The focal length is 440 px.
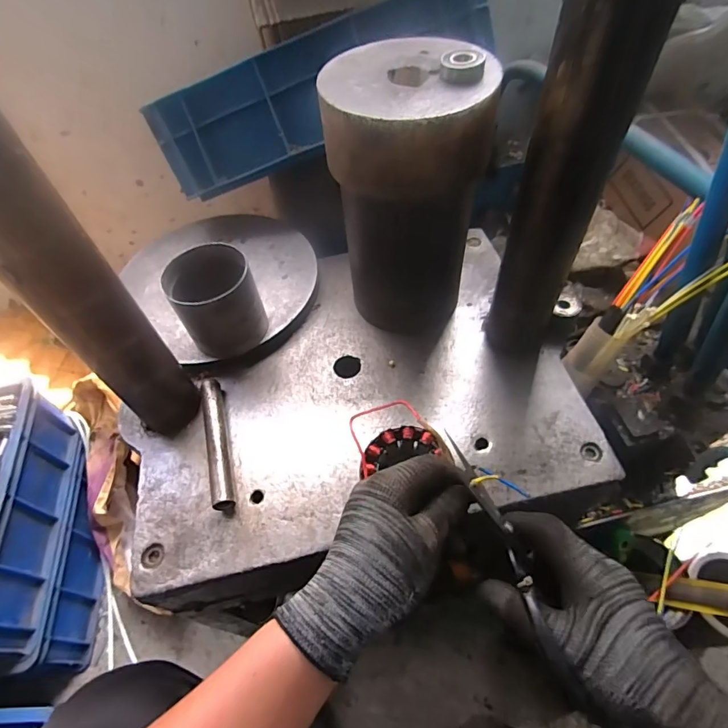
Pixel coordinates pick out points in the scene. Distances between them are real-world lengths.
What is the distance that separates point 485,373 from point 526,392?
0.156 ft

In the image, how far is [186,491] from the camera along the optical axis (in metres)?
0.428

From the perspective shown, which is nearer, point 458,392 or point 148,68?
point 458,392

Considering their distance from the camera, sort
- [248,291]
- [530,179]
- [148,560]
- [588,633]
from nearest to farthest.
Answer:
1. [588,633]
2. [530,179]
3. [148,560]
4. [248,291]

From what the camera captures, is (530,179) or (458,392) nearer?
(530,179)

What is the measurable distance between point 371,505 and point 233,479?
0.597ft

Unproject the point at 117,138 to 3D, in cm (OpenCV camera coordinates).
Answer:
(-43.2, -39.5, 77.2)

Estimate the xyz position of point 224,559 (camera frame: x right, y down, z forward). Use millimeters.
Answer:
(-124, 173, 390)

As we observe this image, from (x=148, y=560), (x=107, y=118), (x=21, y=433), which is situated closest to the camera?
(x=148, y=560)

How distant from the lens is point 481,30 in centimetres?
51.6

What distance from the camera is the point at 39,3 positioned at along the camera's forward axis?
0.595 m

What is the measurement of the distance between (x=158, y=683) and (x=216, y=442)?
19.3 cm

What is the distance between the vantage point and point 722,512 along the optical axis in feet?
2.814

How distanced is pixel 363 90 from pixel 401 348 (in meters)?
0.261

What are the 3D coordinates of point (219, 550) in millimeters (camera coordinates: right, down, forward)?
(-130, 167, 395)

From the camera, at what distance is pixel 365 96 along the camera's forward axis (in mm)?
338

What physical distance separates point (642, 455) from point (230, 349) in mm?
527

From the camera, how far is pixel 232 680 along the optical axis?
25.7 centimetres

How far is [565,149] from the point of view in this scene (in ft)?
1.033

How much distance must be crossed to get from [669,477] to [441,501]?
0.435 metres

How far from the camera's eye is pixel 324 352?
515 millimetres

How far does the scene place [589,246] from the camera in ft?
2.066

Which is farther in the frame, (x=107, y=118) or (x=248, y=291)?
(x=107, y=118)
